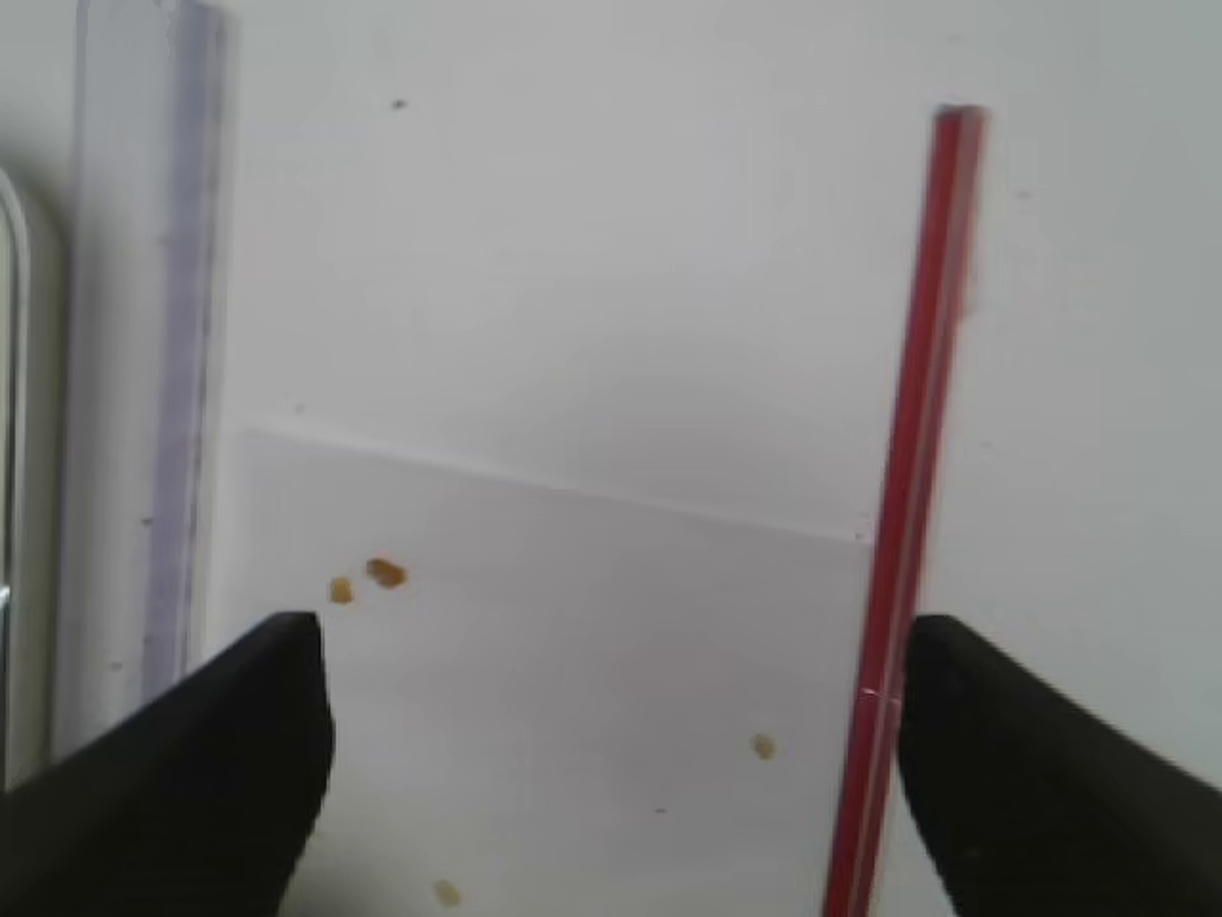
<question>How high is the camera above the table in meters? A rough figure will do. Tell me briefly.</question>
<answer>The lens's height over the table is 0.21 m.</answer>
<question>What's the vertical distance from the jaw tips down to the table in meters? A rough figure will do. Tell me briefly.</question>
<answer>The fingertips are 0.09 m off the table.</answer>
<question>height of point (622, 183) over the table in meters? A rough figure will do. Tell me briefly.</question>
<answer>Relative to the table, the height of point (622, 183) is 0.00 m.</answer>
